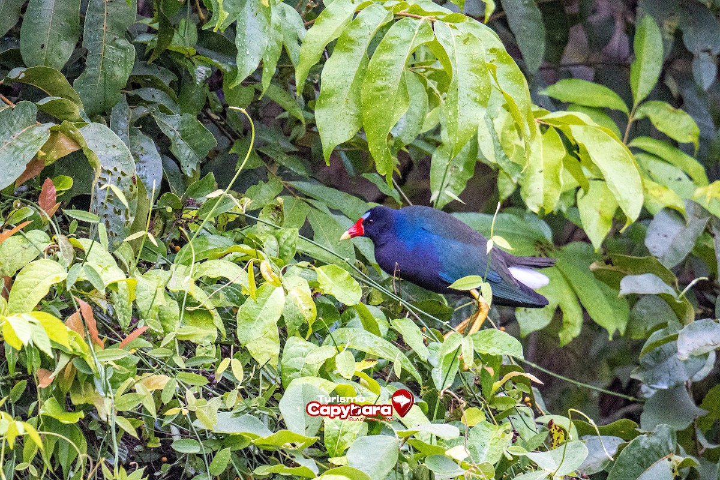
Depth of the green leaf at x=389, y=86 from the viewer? roughly 109.8cm
